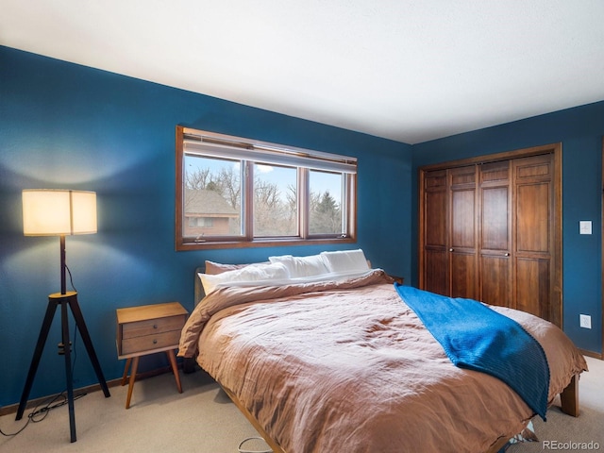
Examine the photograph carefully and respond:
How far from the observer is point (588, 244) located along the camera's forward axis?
3064 mm

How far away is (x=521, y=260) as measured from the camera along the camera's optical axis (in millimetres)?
3555

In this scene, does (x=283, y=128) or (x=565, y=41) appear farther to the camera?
(x=283, y=128)

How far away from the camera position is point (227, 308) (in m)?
2.22

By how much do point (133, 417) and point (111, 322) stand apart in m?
0.74

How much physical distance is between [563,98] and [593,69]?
24.3 inches

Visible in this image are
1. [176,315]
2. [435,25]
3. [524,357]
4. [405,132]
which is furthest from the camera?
[405,132]

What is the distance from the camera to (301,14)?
177 centimetres

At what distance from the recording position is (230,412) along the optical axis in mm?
2094

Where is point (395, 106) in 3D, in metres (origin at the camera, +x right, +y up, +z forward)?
(0.93, 1.20, 3.15)

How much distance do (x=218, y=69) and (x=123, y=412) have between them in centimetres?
250

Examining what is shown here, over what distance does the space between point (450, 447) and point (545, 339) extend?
1.13 m

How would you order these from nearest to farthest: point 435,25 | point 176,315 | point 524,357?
point 524,357
point 435,25
point 176,315

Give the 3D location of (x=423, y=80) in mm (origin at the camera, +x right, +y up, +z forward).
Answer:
(987, 1187, 2574)

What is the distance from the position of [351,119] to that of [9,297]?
3.35m

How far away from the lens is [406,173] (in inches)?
181

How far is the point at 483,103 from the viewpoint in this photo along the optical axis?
10.0ft

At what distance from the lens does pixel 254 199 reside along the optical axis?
325 centimetres

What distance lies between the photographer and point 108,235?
2.43 m

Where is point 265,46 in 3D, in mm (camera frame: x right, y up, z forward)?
(-241, 1192, 2098)

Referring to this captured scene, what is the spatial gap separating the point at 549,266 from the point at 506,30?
100 inches

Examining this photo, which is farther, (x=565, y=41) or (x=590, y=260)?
(x=590, y=260)

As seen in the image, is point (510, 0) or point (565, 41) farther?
point (565, 41)
